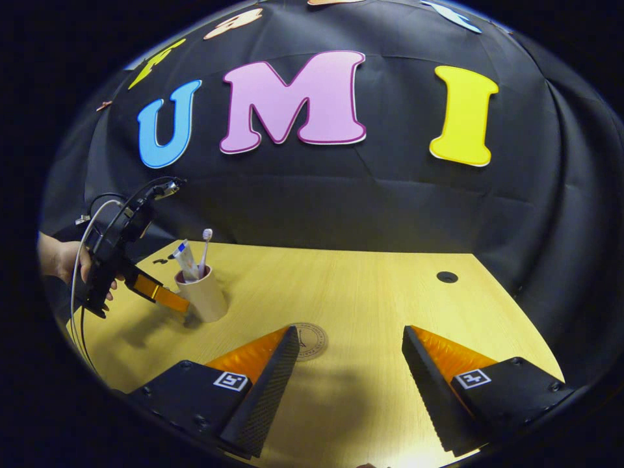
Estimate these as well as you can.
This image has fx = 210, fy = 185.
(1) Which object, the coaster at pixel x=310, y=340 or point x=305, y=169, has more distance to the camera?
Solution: Point x=305, y=169
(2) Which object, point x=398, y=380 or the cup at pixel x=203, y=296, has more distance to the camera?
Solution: The cup at pixel x=203, y=296
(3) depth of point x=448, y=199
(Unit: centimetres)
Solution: About 43.6cm
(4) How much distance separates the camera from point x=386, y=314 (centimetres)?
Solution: About 34.3cm
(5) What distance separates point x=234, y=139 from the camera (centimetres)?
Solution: About 46.4cm
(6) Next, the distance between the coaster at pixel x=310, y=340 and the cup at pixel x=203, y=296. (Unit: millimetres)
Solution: About 216mm
